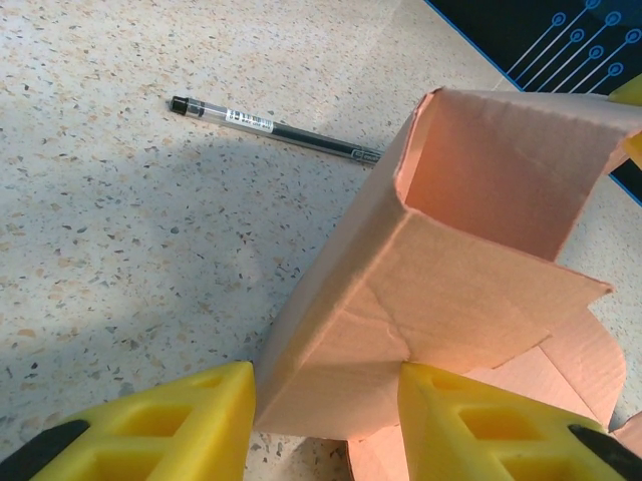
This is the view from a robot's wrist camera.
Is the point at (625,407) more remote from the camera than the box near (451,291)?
Yes

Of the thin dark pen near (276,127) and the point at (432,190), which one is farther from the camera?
thin dark pen near (276,127)

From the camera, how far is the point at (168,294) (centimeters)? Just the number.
13.9

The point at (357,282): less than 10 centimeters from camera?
Yes

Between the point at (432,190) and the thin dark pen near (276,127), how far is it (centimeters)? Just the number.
13.9

